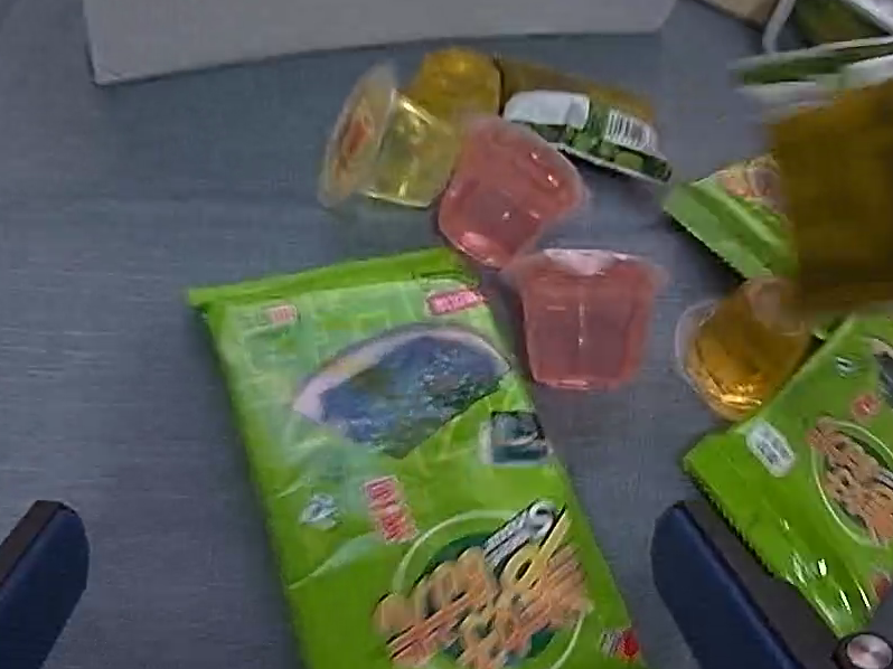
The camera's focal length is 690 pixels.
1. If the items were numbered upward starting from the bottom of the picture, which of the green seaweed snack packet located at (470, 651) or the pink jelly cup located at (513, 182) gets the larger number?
The pink jelly cup.
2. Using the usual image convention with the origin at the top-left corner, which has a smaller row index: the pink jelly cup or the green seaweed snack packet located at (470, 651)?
The pink jelly cup.
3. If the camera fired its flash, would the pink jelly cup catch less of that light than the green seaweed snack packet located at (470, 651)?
Yes.
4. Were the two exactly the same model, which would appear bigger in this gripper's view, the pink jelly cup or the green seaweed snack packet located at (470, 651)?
The green seaweed snack packet.
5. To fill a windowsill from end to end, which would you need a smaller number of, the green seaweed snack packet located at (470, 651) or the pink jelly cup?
The green seaweed snack packet.
